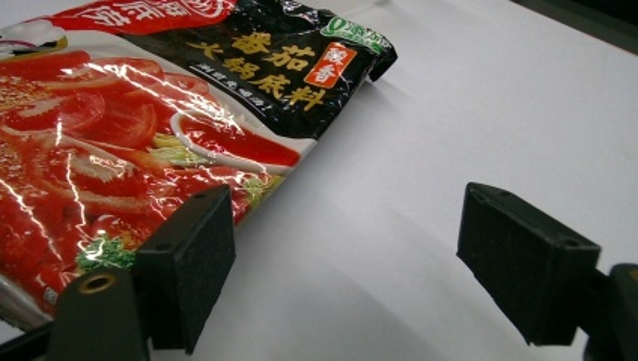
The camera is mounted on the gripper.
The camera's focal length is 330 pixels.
camera depth of point (435, 116): 20.5 centimeters
measured depth of point (580, 104): 24.6 centimeters
camera proximity point (68, 97) vs point (310, 209): point (68, 97)
depth reading for point (515, 285): 7.6 centimeters
camera range to point (106, 233): 9.0 centimeters
